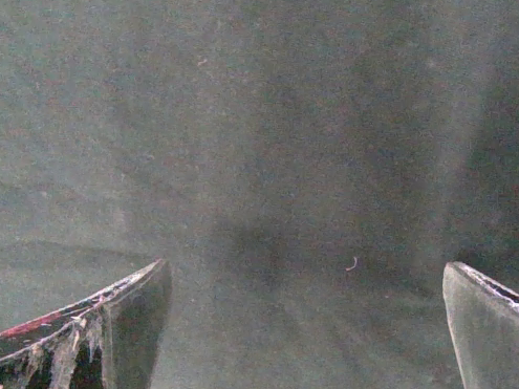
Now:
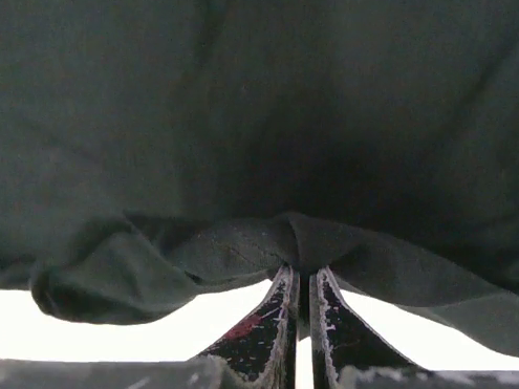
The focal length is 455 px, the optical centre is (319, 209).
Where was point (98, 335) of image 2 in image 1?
out of view
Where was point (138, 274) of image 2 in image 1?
out of view
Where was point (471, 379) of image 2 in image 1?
on the gripper
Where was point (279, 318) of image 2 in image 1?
on the gripper
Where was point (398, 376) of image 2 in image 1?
on the gripper
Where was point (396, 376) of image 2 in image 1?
on the gripper
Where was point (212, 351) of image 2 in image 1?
on the gripper
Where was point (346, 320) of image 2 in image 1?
on the gripper
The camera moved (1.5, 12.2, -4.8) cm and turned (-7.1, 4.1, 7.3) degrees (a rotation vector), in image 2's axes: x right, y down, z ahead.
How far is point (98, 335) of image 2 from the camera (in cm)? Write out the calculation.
Match in image 1: out of view, so can't triangulate
Depth by eye: about 32.1 cm
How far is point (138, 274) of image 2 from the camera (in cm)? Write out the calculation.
Match in image 1: out of view, so can't triangulate
Depth by eye: about 26.9 cm
